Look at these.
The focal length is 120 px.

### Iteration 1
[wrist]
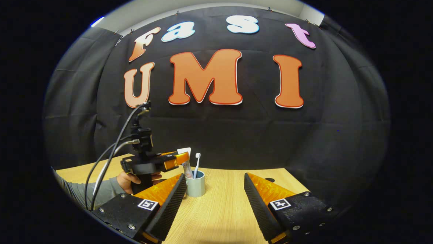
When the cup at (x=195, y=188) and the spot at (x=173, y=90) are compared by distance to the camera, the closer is the cup at (x=195, y=188).

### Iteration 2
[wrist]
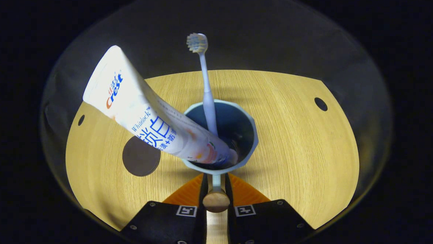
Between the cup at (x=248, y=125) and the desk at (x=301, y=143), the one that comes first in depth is the cup.
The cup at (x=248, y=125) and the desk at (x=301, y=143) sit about 6.6 inches from each other.
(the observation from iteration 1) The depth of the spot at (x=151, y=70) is 21.6 inches.
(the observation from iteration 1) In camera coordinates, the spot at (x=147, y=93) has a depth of 22.5 inches.
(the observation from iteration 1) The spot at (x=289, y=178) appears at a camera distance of 17.4 inches.
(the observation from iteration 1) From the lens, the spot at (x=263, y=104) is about 19.3 inches away.
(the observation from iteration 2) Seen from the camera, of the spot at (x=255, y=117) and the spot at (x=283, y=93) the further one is the spot at (x=283, y=93).
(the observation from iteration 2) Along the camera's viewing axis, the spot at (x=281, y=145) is 7.5 inches out.
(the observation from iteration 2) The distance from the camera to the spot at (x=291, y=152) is 7.1 inches.
